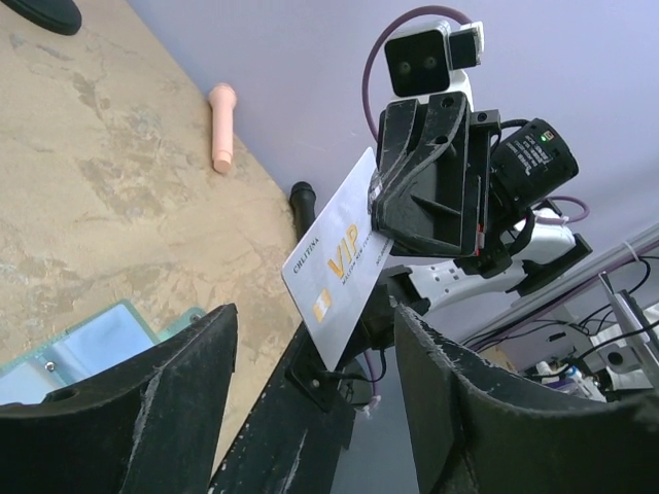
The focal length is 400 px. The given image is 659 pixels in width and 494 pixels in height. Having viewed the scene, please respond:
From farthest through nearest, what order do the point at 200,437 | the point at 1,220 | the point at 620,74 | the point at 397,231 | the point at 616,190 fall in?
the point at 616,190 → the point at 620,74 → the point at 1,220 → the point at 397,231 → the point at 200,437

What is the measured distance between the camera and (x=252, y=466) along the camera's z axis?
0.34 m

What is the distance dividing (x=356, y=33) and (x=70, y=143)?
481mm

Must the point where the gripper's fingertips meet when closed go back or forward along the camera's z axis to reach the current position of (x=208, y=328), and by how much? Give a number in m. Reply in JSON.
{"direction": "back", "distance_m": 0.030}

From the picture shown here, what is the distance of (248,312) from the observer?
0.47 meters

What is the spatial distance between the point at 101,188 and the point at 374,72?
48.4 centimetres

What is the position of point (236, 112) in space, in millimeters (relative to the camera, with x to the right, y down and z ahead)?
(-187, -258, 751)

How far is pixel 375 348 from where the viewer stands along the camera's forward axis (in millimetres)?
484

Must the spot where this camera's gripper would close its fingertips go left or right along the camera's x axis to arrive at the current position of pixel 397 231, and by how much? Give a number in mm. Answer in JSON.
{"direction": "right", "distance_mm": 37}

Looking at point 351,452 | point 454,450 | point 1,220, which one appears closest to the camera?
point 454,450

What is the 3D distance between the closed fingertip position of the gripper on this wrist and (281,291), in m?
0.41

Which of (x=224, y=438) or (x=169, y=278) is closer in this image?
(x=224, y=438)

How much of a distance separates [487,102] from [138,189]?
0.54m

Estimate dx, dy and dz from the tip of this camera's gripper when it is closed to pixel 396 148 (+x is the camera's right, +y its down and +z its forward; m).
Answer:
(0.044, -0.085, 0.090)

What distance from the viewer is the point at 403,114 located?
25.6cm

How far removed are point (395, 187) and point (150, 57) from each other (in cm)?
63.8

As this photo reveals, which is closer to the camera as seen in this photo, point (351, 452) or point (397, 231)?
point (397, 231)

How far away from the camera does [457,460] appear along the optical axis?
7.5 centimetres

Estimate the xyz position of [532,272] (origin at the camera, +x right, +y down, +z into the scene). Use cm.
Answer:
(27.4, 3.1, 55.7)

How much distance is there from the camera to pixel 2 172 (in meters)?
0.32

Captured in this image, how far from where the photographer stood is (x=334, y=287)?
0.15 m

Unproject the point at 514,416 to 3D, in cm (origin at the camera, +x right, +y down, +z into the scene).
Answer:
(2.4, 2.2, 5.3)

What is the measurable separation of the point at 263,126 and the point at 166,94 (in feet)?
0.60

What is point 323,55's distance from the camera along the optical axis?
0.69m

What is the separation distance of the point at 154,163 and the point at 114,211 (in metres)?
0.12

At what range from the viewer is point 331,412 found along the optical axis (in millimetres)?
466

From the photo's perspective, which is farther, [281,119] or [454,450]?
[281,119]
